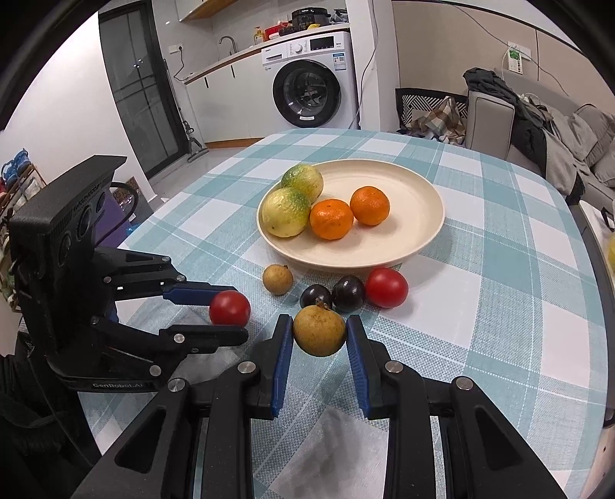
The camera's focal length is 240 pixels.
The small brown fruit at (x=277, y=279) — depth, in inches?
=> roughly 7.5 inches
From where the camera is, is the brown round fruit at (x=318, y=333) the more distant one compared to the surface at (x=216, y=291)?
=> no
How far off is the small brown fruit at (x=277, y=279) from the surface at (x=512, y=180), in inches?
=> roughly 18.2 inches
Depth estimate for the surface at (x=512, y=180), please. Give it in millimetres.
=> roughly 316 millimetres
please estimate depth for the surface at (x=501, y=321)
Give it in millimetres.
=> roughly 156 millimetres
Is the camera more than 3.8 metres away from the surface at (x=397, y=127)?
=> no
